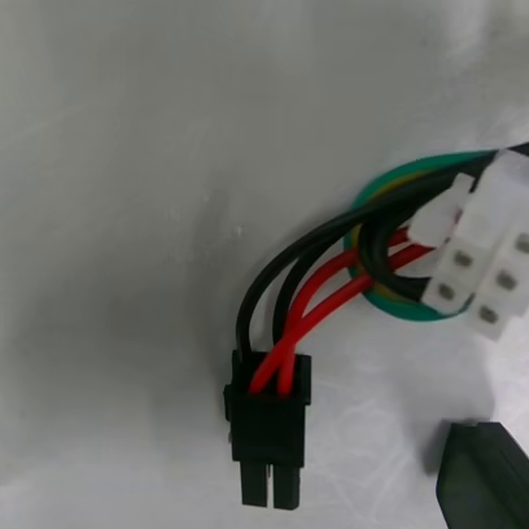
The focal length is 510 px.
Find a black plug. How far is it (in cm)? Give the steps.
Pixel: (258, 432)
Endpoints: (230, 427), (304, 433)
Span in the image = √((304 − 230)² + (433 − 427)²) = 74 px
Real span ≈ 1.2 cm
Distance = focal length × real span / span in the image = 510 × 1.2 / 74 = 8.3 cm
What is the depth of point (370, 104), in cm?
7.8
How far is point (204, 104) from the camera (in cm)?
7.7
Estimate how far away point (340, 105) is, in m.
0.08
